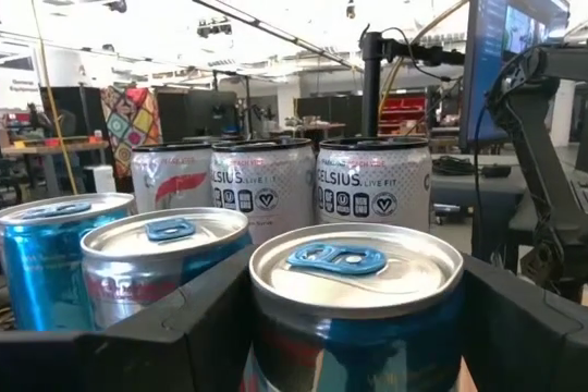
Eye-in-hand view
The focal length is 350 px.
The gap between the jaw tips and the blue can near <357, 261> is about 2.2 centimeters.
